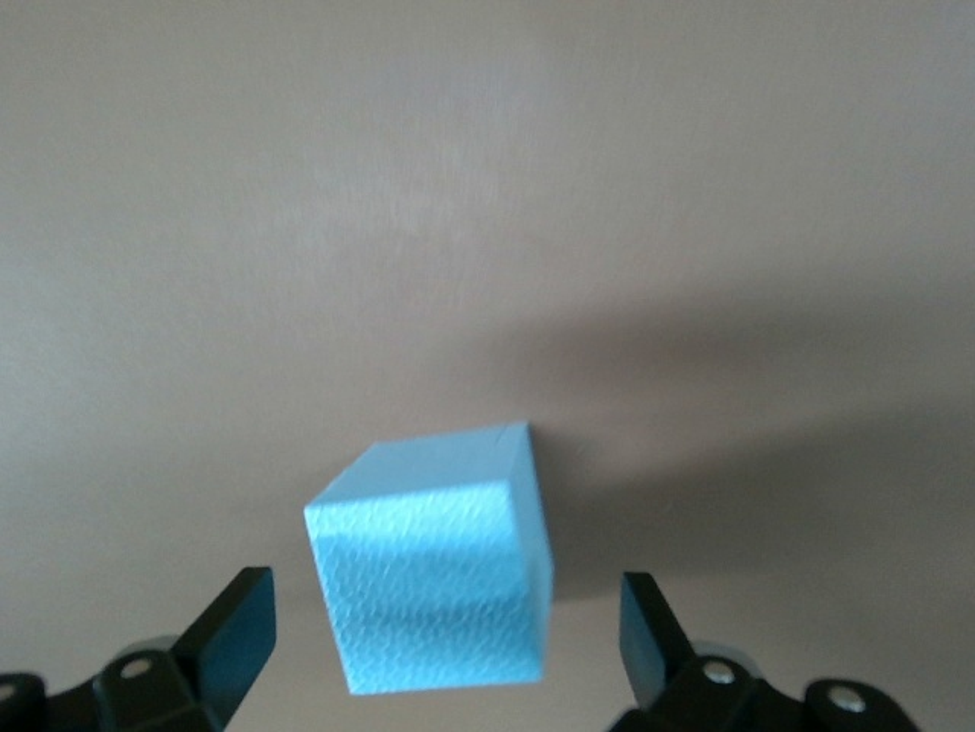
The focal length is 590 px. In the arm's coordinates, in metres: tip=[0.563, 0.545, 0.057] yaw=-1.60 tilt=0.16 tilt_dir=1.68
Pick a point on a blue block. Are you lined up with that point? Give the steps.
Blue block: pixel (428, 537)
Going straight down, the gripper lands at: (452, 583)
Offset right in the picture ≈ -0.002 m
Offset up in the picture ≈ 0.020 m
Picture right, in the arm's axes = (cos(yaw), sin(yaw)) = (cos(-1.60), sin(-1.60)) = (-0.029, -1.000)
Picture up, in the arm's axes = (-sin(yaw), cos(yaw)) = (1.000, -0.029)
Move = offset right × picture right + offset up × picture up = -0.002 × (-0.029, -1.000) + 0.020 × (1.000, -0.029) = (0.020, 0.001) m
Target = tip + move = (0.563, 0.545) + (0.020, 0.001) = (0.583, 0.546) m
Distance to move = √(0.020² + 0.001²) = 0.02002 m
Lined up (within 0.02 m)? 0.02002 ≥ 0.02, so no
